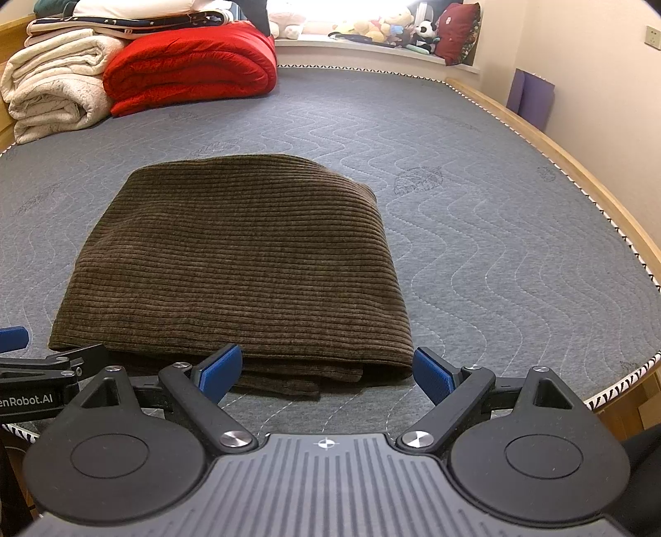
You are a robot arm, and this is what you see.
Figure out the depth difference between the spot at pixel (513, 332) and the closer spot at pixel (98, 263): The front-to-back separation from the spot at pixel (98, 263) back to the spot at pixel (513, 332) is 0.059 meters.
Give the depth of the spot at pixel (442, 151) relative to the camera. From where the picture was taken, the spot at pixel (442, 151) is about 0.618 meters away.
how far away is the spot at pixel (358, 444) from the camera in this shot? The range from the camera to the spot at pixel (358, 444) is 0.057 meters.
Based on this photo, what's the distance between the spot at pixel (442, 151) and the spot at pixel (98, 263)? The distance of the spot at pixel (442, 151) from the spot at pixel (98, 263) is about 0.665 meters.
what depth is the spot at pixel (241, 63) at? Looking through the camera, the spot at pixel (241, 63) is about 0.708 meters away.
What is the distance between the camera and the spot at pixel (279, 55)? The depth at the spot at pixel (279, 55) is 1.164 meters.
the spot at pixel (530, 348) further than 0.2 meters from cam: Yes.
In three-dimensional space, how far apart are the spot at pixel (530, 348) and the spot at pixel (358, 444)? Straight-line distance, the spot at pixel (530, 348) to the spot at pixel (358, 444): 0.307 meters.
